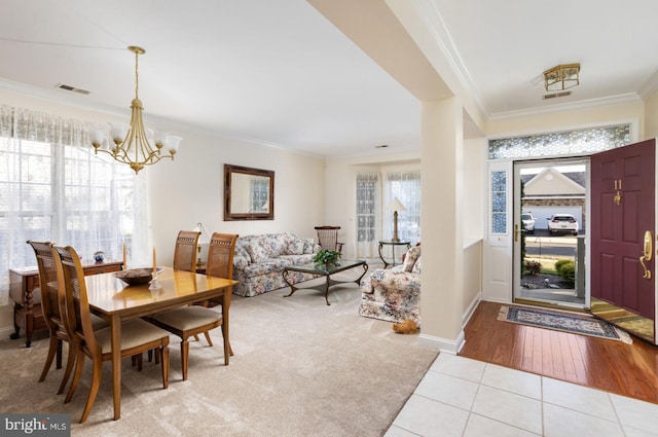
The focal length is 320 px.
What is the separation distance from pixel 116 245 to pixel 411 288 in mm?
3681

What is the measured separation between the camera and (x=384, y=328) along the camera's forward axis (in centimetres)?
350

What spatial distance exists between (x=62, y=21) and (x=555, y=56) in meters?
3.86

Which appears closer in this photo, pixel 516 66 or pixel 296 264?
pixel 516 66

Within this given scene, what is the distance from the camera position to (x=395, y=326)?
342 cm

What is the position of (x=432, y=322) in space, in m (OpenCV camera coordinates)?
(0.97, 0.97, 3.02)

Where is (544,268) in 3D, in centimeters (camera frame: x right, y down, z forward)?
(370, 87, 554)

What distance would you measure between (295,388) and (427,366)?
110cm

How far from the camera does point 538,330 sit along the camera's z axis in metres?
3.47

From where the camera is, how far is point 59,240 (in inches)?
141

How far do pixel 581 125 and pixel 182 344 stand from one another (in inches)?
196

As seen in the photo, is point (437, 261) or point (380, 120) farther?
point (380, 120)

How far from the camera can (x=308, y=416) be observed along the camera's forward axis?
2002 mm

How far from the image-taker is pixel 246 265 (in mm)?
4926

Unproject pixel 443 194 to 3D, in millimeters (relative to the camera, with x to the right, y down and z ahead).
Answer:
(1045, -216, 2938)

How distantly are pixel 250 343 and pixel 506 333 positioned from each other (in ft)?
8.63

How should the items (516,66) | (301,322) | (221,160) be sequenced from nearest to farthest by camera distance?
(516,66), (301,322), (221,160)

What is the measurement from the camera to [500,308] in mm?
4215

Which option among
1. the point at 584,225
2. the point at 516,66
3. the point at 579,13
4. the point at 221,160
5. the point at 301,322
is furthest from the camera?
the point at 221,160

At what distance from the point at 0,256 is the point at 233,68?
2976 mm

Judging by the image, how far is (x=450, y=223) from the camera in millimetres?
2896

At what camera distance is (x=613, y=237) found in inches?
145

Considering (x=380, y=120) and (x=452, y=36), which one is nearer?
(x=452, y=36)
